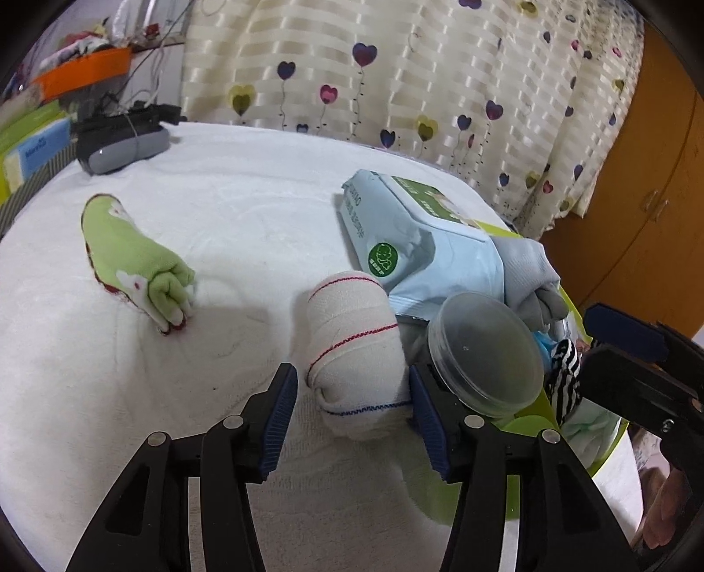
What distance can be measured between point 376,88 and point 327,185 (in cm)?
42.2

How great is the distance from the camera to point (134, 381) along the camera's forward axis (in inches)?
4.17

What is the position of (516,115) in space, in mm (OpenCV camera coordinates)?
(502, -559, 570)

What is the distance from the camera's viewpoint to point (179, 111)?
0.242 meters

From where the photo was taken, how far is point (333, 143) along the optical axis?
16.16 inches

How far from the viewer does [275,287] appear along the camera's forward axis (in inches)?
6.99

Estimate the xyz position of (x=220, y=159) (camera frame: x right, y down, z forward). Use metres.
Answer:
(-0.165, -0.177, 0.281)

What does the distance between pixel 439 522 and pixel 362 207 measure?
22.4 cm

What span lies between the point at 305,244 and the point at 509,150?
0.822 meters

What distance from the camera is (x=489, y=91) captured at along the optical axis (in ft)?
1.728

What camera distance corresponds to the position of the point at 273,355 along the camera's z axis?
14.5 centimetres

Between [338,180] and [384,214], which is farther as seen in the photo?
[338,180]

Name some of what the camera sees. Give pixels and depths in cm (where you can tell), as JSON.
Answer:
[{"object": "clear tub", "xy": [484, 352]}, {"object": "white roll", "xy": [352, 343], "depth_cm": 10.7}, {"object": "grey sock", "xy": [532, 273], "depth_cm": 16.2}, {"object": "green sock", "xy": [132, 260], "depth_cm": 9.8}, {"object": "white towelling desk", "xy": [220, 211], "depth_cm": 21.3}, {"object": "wipes pack", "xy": [396, 220], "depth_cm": 17.2}]

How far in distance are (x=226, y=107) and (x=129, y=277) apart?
538mm

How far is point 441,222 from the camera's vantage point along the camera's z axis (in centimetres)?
15.7

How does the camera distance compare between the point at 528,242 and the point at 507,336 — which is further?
the point at 528,242

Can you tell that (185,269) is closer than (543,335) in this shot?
Yes

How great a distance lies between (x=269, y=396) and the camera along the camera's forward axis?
0.088 metres
